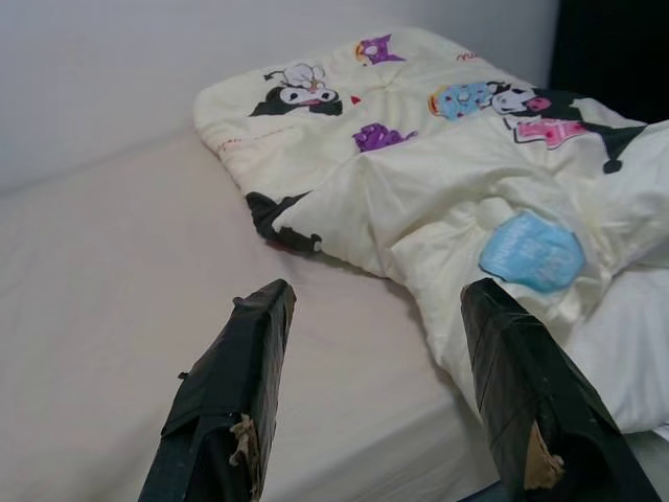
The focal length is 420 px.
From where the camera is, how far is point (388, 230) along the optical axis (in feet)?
1.508

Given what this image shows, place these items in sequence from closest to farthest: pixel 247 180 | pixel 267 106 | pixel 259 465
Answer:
pixel 259 465, pixel 247 180, pixel 267 106

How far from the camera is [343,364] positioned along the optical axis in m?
0.459

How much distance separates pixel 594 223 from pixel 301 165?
1.328ft

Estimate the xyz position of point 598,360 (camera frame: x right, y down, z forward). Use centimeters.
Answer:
(23.6, 10.4, 38.1)

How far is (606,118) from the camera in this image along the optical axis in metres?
0.672

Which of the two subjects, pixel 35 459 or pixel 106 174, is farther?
pixel 106 174

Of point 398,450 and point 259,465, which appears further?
point 398,450

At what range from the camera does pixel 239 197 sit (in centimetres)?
72.1

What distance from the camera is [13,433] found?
46.8cm

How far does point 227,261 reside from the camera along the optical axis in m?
0.603

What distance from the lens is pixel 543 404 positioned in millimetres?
65

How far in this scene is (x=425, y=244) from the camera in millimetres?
433

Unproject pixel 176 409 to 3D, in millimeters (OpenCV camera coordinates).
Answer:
(-25, 26, 67)

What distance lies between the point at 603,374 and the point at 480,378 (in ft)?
1.174

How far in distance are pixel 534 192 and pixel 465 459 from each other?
0.285m

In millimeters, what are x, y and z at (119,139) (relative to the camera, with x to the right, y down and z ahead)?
(-478, -233, 933)

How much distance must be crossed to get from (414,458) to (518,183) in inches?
11.36

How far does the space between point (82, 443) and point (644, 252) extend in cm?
61.9

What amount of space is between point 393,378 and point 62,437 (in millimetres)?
361

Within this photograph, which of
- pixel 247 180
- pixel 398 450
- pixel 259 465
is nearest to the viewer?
pixel 259 465

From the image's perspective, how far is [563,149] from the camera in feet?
1.495

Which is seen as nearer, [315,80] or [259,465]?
[259,465]
